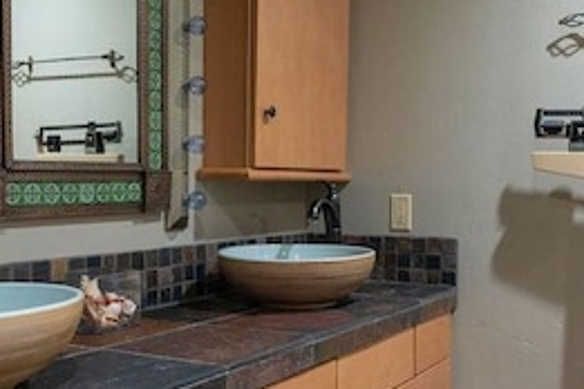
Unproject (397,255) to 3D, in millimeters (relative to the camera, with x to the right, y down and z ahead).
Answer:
(347, 202, 2344)

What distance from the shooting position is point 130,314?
5.35ft

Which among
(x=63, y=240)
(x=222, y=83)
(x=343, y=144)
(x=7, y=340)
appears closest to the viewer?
(x=7, y=340)

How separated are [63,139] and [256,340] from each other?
2.07 ft

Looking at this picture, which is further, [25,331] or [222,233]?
[222,233]

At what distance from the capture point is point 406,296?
2.09 meters

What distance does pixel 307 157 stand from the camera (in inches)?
86.1

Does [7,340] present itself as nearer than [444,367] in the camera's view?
Yes

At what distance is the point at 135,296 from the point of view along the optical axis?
5.73 feet

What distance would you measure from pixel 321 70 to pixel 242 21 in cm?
36

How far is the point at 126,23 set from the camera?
181cm

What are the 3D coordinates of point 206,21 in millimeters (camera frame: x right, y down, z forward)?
(-227, -473, 2030)

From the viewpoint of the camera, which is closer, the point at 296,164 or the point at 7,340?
the point at 7,340

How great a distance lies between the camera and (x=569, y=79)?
2.07 meters

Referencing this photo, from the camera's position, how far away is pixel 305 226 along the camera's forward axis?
97.8 inches

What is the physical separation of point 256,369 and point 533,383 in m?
1.14

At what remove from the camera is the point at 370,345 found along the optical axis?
1.73 meters

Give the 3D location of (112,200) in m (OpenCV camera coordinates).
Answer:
(-0.42, 0.02, 1.78)

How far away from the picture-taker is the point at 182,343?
4.84 ft

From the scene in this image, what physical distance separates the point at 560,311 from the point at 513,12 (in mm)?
907

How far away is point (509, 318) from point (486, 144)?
1.77 feet

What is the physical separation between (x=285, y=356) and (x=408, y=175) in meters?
1.07

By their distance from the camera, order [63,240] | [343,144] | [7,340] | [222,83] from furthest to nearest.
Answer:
[343,144]
[222,83]
[63,240]
[7,340]
